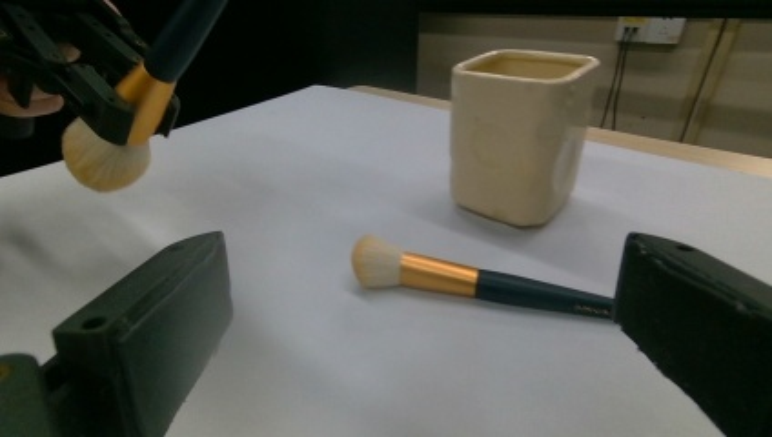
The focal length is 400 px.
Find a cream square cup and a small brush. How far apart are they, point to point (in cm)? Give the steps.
Cream square cup: at (521, 90), depth ~ 23.8 cm
Small brush: at (386, 268), depth ~ 23.9 cm
Difference across the image ~ 13.5 cm
Depth difference = 23.9 - 23.8 = 0.1 cm
Total distance = sqrt(difference across the image**2 + depth difference**2) = sqrt(13.5**2 + 0.1**2) = 13.5 cm
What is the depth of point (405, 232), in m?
0.300
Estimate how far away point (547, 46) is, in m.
1.378
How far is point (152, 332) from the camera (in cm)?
6.1
